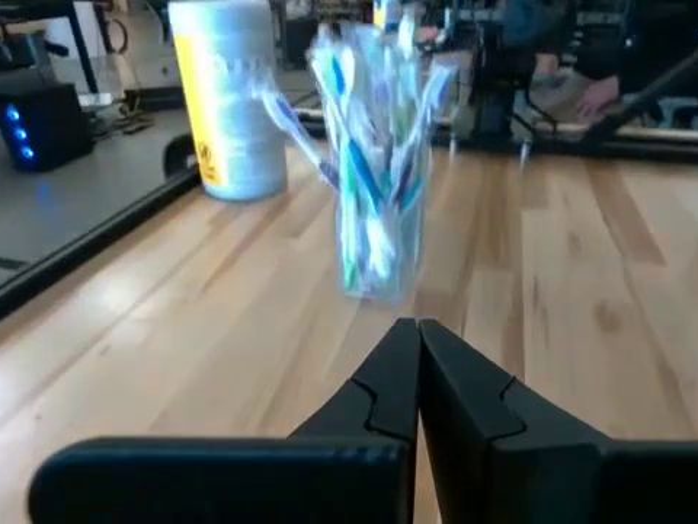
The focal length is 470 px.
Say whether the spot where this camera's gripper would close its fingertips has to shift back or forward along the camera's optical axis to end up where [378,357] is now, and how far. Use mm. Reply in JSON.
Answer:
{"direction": "back", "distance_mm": 25}

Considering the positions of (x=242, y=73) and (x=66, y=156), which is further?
(x=66, y=156)

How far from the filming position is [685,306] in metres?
0.355

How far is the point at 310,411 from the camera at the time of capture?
29.7cm

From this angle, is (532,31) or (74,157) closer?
(532,31)

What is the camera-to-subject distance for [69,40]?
344.5cm

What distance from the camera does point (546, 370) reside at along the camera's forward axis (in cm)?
31.0

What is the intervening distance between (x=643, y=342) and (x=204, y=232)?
42.6cm

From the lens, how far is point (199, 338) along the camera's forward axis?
36.7 cm

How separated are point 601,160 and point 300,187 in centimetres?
41.2

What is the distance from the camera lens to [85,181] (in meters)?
2.901

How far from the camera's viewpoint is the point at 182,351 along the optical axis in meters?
0.355

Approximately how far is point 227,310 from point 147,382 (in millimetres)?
86

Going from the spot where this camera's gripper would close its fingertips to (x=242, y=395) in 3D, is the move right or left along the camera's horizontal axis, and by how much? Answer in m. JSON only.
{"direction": "left", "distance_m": 0.085}

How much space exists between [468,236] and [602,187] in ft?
0.706

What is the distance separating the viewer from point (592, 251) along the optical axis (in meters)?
0.433

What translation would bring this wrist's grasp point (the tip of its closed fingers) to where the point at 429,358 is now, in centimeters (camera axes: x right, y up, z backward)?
(-0.1, 0.2, 2.4)

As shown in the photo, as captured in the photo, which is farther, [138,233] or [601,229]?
[138,233]

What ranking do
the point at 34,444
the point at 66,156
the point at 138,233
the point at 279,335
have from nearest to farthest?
the point at 34,444, the point at 279,335, the point at 138,233, the point at 66,156

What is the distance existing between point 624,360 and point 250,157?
0.433 metres

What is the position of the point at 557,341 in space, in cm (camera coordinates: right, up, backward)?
(15.1, -5.7, -33.2)

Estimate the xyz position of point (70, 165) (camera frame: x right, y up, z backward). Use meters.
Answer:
(-1.849, 0.643, -3.206)

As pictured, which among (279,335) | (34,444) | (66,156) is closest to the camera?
(34,444)

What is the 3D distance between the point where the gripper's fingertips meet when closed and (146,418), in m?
0.252

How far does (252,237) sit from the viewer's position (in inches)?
19.68

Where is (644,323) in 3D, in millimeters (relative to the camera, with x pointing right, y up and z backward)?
(222, -46, -340)

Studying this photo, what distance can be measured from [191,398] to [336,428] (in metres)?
0.281
